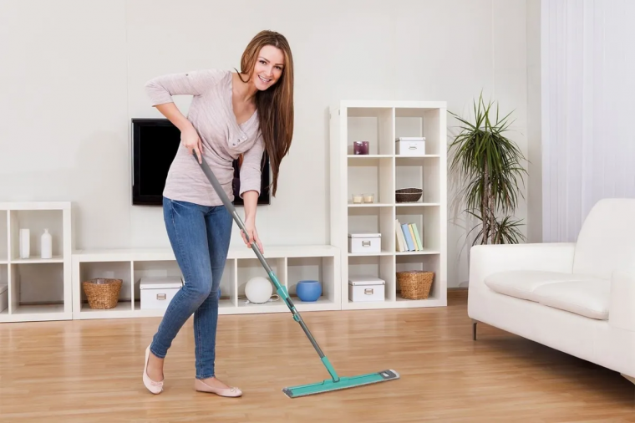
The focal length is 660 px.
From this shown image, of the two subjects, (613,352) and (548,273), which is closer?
(613,352)

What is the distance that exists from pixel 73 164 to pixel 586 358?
345 cm

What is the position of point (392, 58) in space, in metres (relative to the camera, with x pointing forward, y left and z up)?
(4.91, -0.56, 1.14)

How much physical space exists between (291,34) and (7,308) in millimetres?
2687

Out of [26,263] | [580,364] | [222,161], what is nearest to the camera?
[222,161]

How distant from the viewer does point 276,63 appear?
2275 mm

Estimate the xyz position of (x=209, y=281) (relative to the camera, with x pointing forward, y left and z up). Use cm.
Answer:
(236, 39, -25)

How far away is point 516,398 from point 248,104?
4.91 ft

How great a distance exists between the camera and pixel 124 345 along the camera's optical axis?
3434 mm

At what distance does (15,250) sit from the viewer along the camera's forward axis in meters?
4.44

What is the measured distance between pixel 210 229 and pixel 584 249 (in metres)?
2.05

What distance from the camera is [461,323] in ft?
13.1

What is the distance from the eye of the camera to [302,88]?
480cm

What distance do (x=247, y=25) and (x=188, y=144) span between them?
8.71ft

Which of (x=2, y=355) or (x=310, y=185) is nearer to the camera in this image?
(x=2, y=355)

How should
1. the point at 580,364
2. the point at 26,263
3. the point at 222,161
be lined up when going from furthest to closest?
the point at 26,263 > the point at 580,364 > the point at 222,161

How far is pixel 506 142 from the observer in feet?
15.5

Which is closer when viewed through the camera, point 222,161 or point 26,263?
point 222,161

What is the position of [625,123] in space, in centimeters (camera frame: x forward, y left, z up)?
(395, -184, 53)

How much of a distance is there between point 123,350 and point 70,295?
1.04 m

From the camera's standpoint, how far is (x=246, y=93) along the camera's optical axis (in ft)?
7.84

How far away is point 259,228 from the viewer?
15.6 feet

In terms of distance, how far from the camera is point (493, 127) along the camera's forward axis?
4746 millimetres
